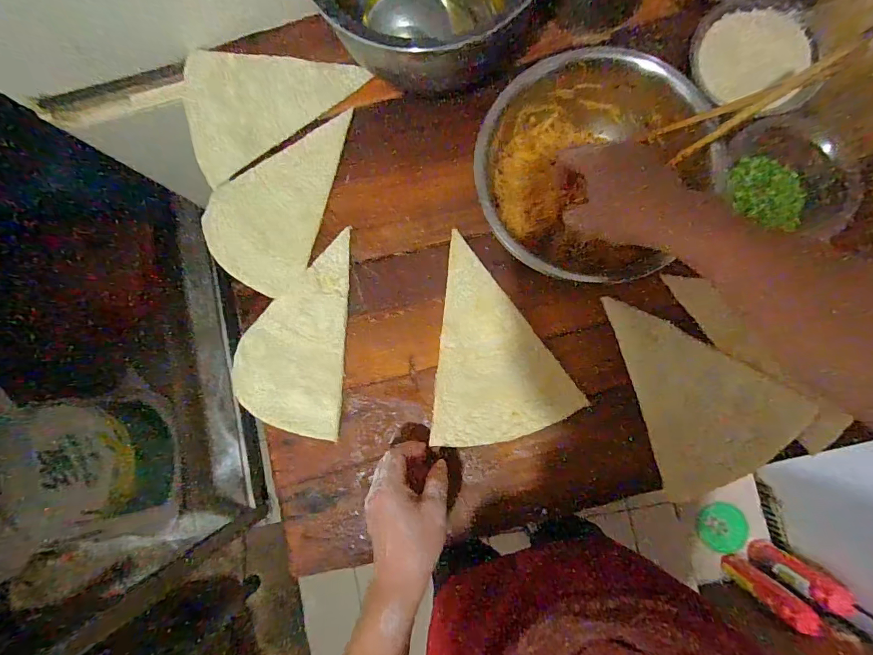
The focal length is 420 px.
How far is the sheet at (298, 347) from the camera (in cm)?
52.3
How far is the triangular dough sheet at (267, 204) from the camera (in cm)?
53.6
